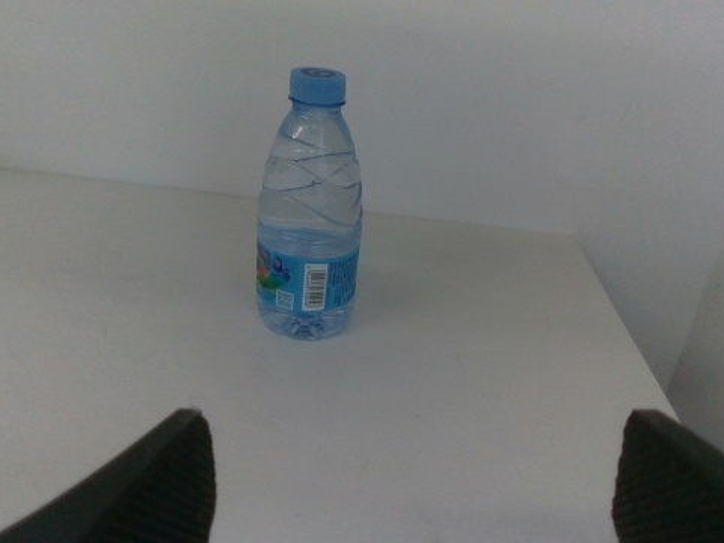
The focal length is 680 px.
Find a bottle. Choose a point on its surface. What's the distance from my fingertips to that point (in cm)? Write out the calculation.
Where the fingertips would meet: at (416, 458), depth ≈ 11.9 cm
Bottle: at (309, 201), depth ≈ 41.4 cm
Ahead = object depth - fingertip depth = 41.4 - 11.9 = 29.5 cm
Right of the fingertips ≈ -4.7 cm
Down from the fingertips ≈ -7.7 cm
Total distance = √(ahead² + right² + down²) = √(29.5² + (-4.7)² + (-7.7)²) = 30.8 cm
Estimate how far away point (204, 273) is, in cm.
51.8
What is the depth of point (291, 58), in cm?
58.4
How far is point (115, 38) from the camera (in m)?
0.574
